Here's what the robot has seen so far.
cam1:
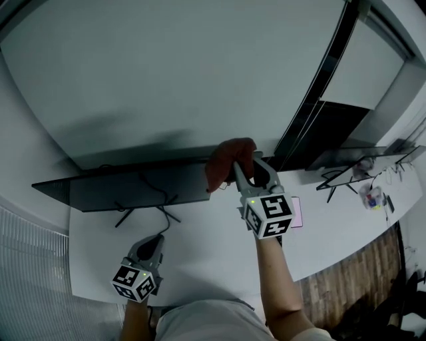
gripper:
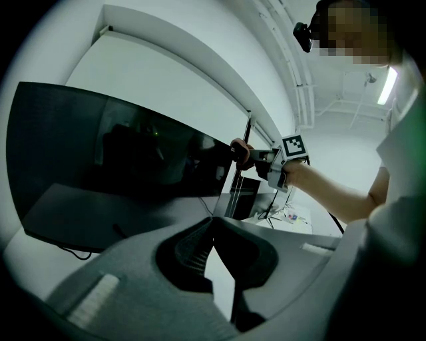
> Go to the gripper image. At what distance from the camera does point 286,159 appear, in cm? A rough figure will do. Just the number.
22
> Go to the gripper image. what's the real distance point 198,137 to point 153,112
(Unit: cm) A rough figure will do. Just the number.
11
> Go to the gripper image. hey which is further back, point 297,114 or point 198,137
point 297,114
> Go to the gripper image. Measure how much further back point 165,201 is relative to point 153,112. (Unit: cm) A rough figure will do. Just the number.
6
